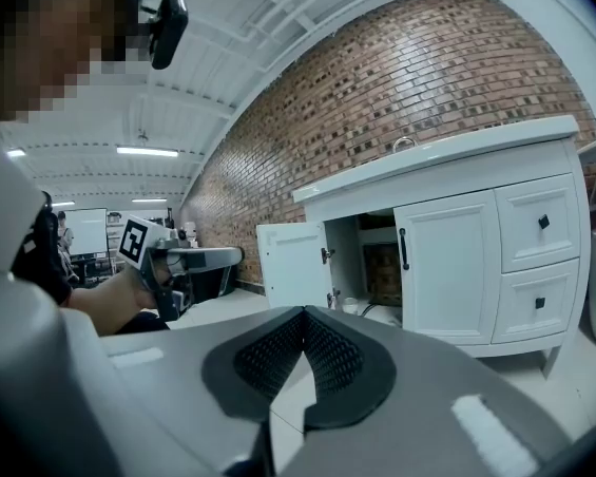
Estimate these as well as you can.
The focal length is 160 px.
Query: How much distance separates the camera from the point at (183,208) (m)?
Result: That's 4.32 m.
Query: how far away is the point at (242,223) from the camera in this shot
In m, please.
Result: Looks like 2.00 m.
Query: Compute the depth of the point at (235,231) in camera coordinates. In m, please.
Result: Somewhere near 2.16 m.
